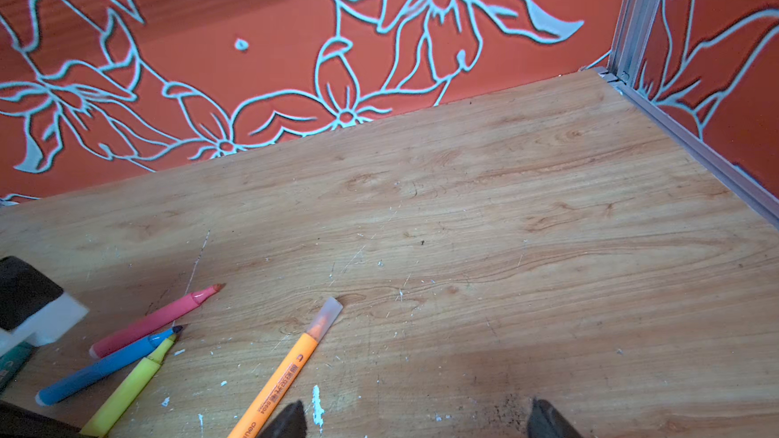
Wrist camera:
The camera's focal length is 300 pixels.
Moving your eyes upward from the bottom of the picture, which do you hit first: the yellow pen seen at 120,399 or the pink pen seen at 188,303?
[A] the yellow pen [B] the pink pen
[A] the yellow pen

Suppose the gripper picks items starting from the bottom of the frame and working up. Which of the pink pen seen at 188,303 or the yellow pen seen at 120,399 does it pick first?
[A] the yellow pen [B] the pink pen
[A] the yellow pen

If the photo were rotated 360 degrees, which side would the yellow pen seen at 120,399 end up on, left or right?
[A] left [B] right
[A] left

